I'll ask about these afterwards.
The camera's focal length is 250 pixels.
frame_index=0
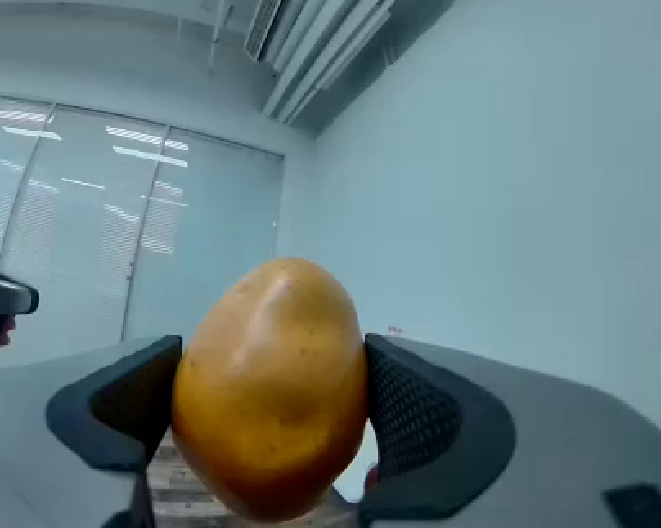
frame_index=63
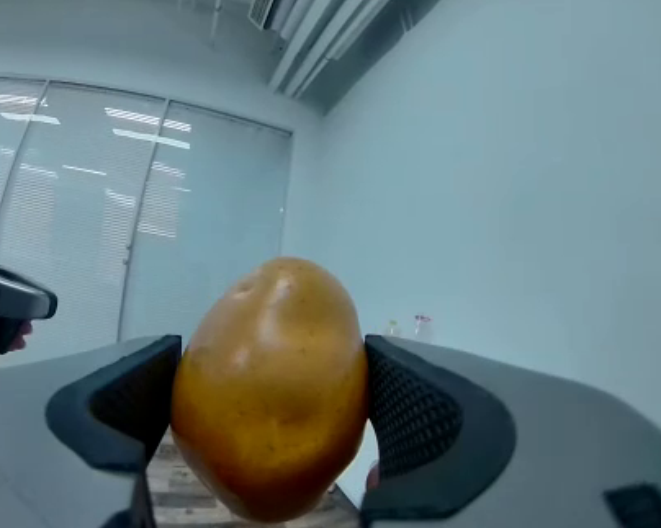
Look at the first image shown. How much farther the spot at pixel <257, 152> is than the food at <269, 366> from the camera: 6.8 feet.
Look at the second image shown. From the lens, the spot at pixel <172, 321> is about 5.2 feet away.
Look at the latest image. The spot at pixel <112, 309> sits 4.4 feet from the camera.
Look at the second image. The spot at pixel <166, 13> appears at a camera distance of 4.3 feet.
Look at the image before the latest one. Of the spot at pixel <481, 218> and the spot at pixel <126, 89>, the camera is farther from the spot at pixel <126, 89>.
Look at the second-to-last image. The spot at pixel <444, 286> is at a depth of 3.7 feet.
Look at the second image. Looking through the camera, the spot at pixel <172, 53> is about 4.7 feet away.
